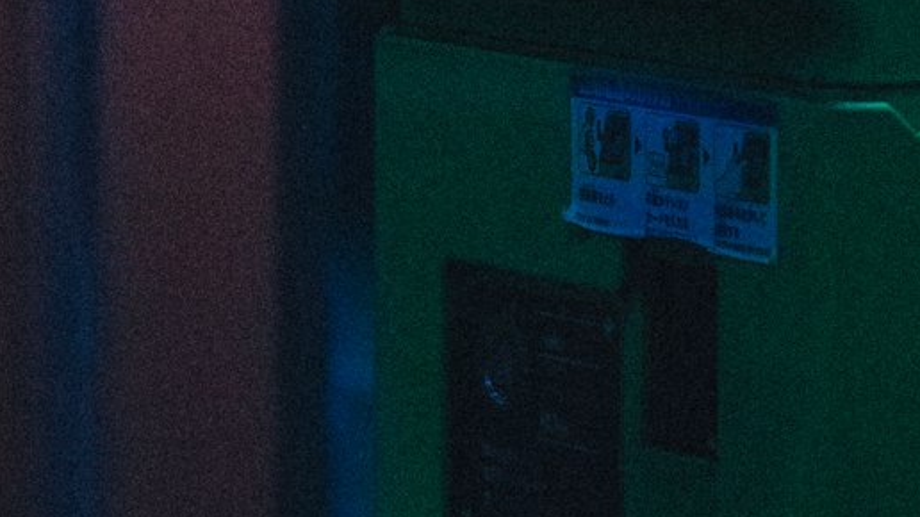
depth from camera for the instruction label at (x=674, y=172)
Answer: I'd estimate 118.1 cm.
